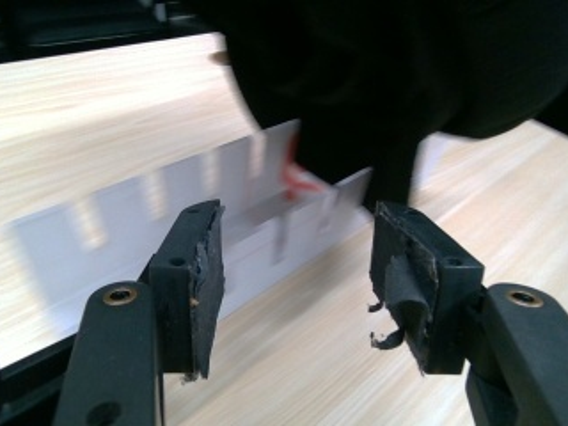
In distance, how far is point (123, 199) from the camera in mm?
197

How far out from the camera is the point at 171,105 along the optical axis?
37.8 cm

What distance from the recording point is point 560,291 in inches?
11.19

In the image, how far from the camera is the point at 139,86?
39.6cm

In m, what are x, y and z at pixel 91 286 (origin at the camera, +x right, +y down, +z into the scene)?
(-0.112, 0.043, 0.217)

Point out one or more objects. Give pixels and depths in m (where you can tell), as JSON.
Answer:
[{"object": "cap", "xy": [387, 61]}, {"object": "stand", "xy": [157, 205], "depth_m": 0.216}]

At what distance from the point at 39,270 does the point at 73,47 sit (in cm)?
96.2

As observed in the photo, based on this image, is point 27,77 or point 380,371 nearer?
point 380,371

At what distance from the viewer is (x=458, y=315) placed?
0.253ft

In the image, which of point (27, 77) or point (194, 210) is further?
point (27, 77)

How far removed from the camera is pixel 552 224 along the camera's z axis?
0.34 meters

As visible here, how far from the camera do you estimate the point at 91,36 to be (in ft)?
3.14

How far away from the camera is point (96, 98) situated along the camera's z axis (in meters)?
0.36

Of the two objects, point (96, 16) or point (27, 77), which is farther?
point (96, 16)

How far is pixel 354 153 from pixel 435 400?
147mm

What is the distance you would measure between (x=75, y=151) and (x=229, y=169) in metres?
0.15

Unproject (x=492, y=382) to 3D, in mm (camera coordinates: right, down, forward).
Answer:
(36, 30, 69)

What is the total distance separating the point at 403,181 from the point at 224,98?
0.809ft
